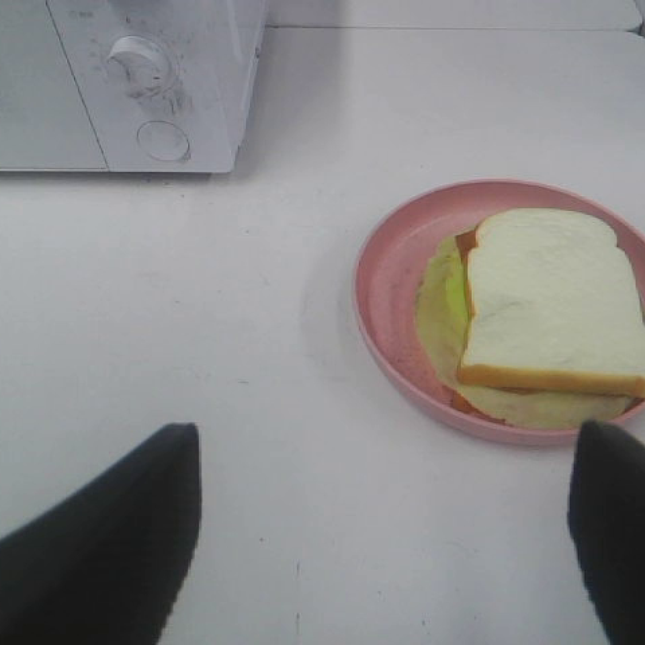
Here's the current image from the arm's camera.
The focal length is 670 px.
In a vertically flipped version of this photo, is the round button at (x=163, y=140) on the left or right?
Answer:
left
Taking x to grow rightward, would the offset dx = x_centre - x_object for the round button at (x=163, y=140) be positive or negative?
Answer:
positive
